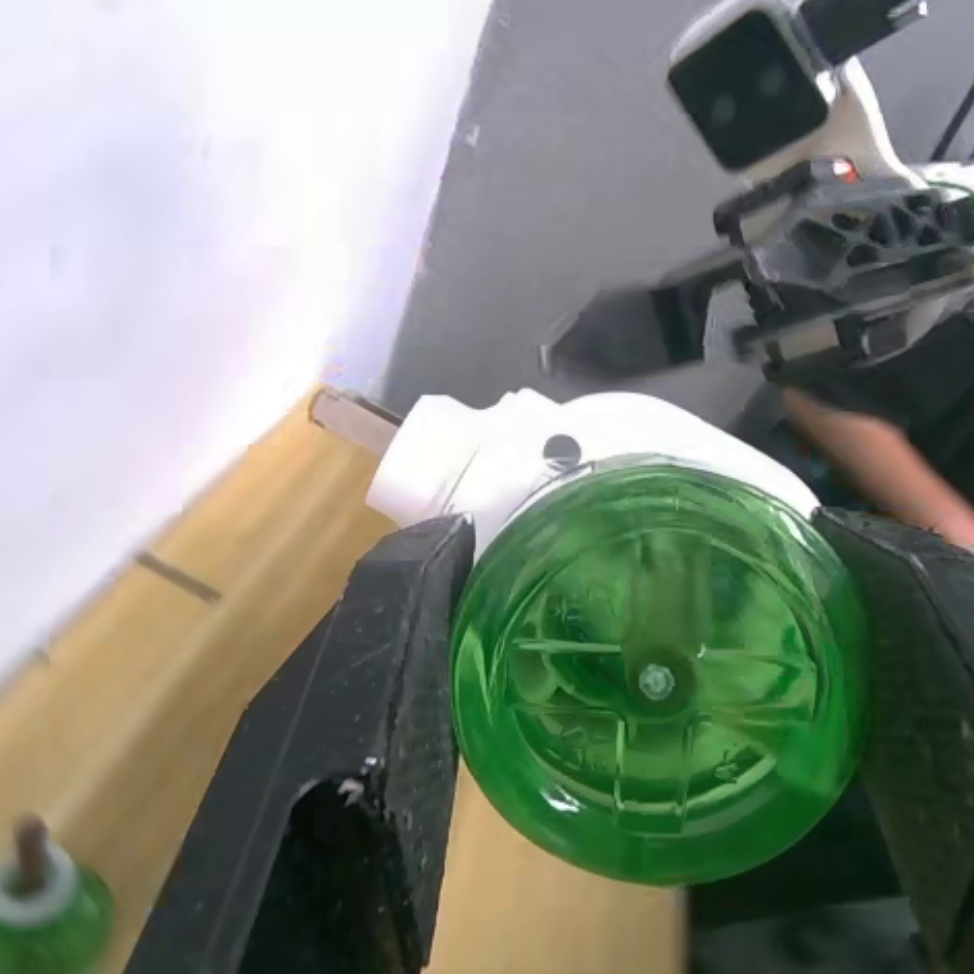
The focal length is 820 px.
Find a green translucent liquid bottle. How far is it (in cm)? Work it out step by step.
Location: (658, 658)
Edge pixels: (653, 881), (663, 464)
Apparent size = √((663 − 653)² + (881 − 464)²) = 417 px
Real size ≈ 4.2 cm
Depth = focal length × real size / apparent size = 820 × 4.2 / 417 = 8.3 cm
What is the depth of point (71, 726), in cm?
31.6
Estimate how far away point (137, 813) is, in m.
0.296
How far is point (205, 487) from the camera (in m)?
0.458
